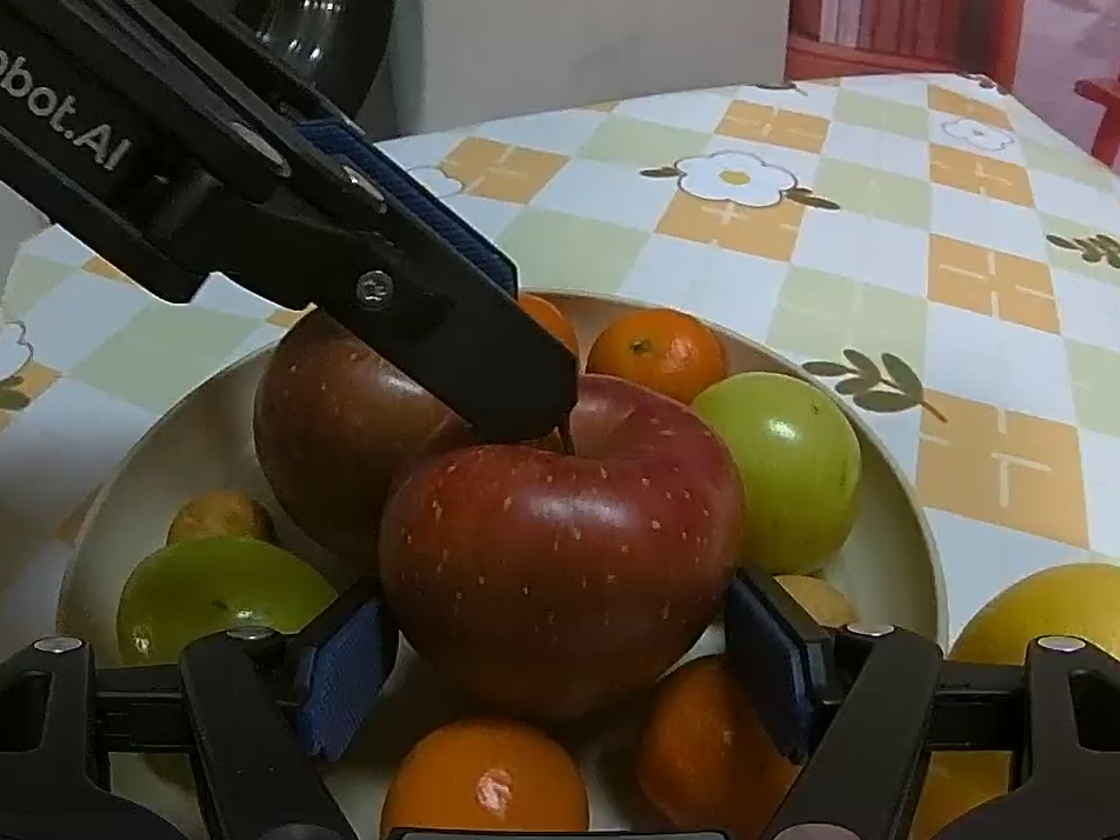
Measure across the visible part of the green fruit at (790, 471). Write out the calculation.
Actual size ≈ 4.4 cm
Edges: (759, 372), (820, 565)
Size in pixels = sqrt((820 - 759)^2 + (565 - 372)^2) = 202 px
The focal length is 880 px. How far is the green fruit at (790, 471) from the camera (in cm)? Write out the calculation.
Distance = focal length * actual size / size in pixels = 880 * 4.4 / 202 = 19.2 cm
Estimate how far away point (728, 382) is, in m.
0.191
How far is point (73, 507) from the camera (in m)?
0.225
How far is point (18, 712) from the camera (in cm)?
7.2
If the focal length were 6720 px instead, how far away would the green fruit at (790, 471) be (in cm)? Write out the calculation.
Distance = focal length * actual size / size in pixels = 6720 * 4.4 / 202 = 146.4 cm
